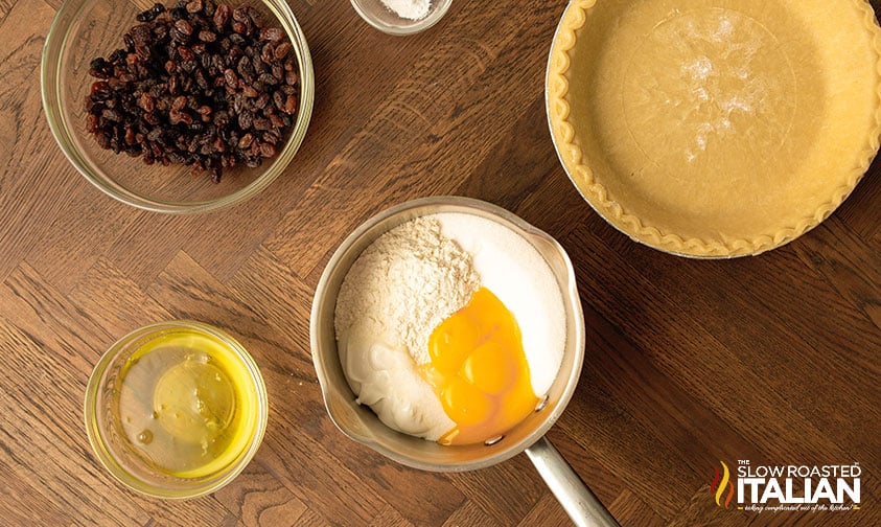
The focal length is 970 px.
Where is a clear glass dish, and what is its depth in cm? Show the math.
Location: (175, 410)
Endpoints: (87, 433), (264, 385)
Span in the image = √((264 − 87)² + (433 − 385)²) = 183 px
Actual span ≈ 12.3 cm
Depth = focal length × actual span ÷ span in the image = 970 × 12.3 ÷ 183 = 65.2 cm
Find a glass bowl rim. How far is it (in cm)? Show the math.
Location: (102, 440)
Endpoints: (84, 403), (265, 424)
Span in the image = √((265 − 84)² + (424 − 403)²) = 182 px
Actual span ≈ 12.1 cm
Depth = focal length × actual span ÷ span in the image = 970 × 12.1 ÷ 182 = 64.5 cm
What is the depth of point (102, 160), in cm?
64.5
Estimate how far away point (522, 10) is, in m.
0.638
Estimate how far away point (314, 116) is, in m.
0.647
